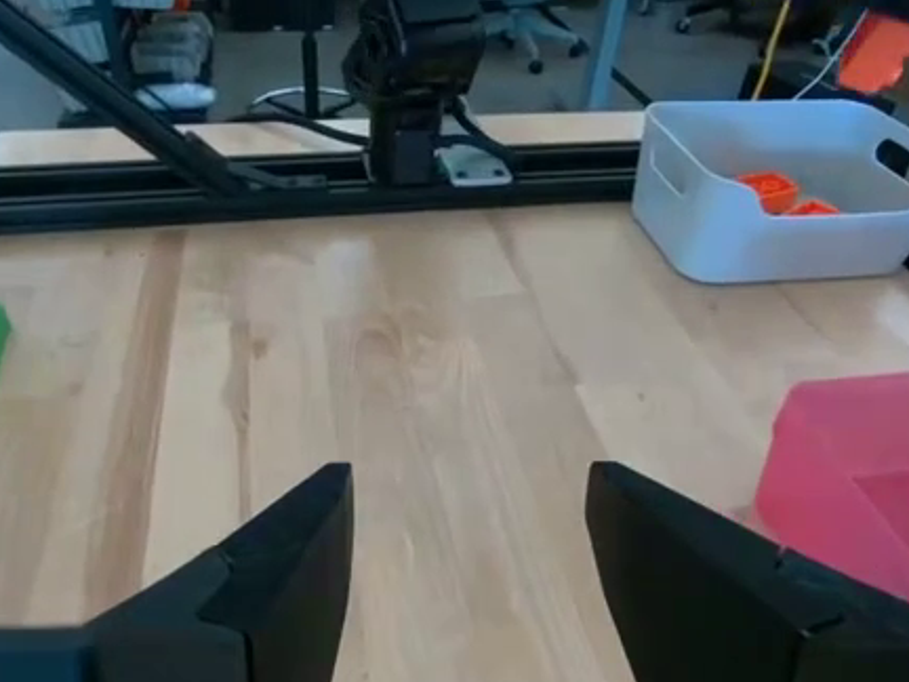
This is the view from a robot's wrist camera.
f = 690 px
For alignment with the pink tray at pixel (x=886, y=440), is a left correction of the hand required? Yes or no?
No

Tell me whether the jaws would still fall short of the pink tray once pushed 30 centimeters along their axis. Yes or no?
No

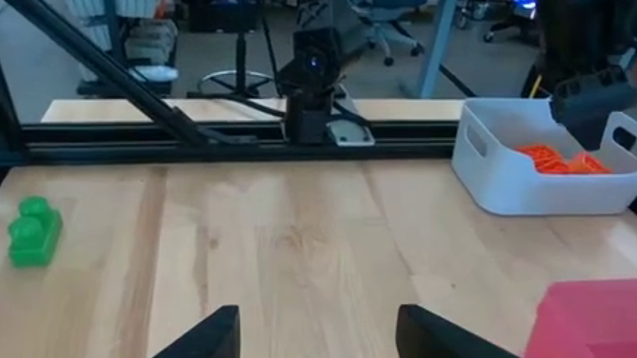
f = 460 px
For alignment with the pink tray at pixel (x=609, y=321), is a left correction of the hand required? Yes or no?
No

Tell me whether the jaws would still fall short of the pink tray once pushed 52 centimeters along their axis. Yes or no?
No

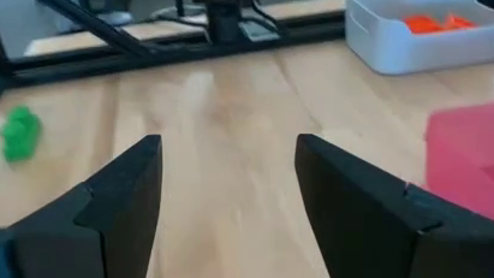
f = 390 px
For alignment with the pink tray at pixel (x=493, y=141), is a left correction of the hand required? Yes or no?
No

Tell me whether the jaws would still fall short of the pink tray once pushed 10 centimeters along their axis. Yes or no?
Yes

